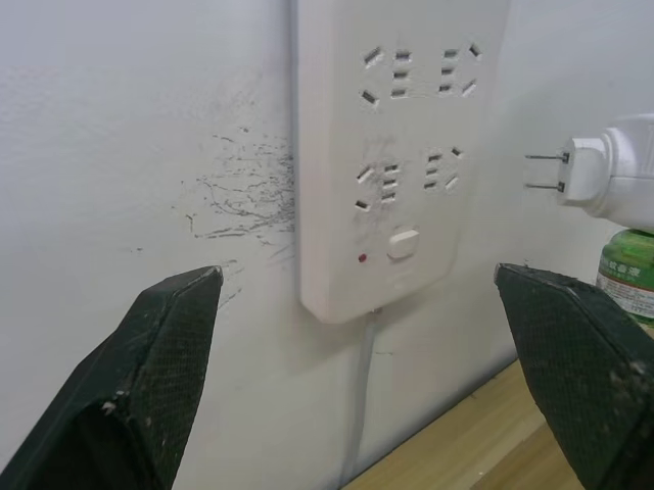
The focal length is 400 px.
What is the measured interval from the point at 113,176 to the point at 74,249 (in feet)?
0.09

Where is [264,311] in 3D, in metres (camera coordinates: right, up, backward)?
(-0.028, -0.030, -0.180)

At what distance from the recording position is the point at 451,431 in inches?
12.64

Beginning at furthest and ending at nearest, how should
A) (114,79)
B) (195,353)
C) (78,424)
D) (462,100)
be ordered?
1. (462,100)
2. (114,79)
3. (195,353)
4. (78,424)

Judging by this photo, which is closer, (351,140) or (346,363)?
(351,140)

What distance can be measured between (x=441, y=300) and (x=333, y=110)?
0.17 meters

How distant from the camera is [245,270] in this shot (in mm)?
168

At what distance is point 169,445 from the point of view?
0.222ft

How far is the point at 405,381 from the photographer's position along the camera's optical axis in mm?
280

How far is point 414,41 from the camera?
0.14 m

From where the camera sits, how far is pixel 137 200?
0.443ft

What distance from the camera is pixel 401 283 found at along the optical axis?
19.3cm

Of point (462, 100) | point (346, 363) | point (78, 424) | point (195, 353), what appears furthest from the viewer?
point (346, 363)

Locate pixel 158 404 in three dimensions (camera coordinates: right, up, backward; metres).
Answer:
(-0.027, -0.026, -0.065)

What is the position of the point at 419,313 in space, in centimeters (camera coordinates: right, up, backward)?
(5.9, -4.5, -25.7)

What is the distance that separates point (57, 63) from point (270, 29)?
0.07m

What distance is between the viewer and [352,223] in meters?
0.16

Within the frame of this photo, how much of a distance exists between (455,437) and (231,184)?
277 mm

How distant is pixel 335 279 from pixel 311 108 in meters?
0.07

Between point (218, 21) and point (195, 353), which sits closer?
point (195, 353)

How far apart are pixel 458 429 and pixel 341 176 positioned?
0.877 ft

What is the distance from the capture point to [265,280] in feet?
0.57

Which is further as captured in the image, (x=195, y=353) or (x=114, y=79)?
(x=114, y=79)
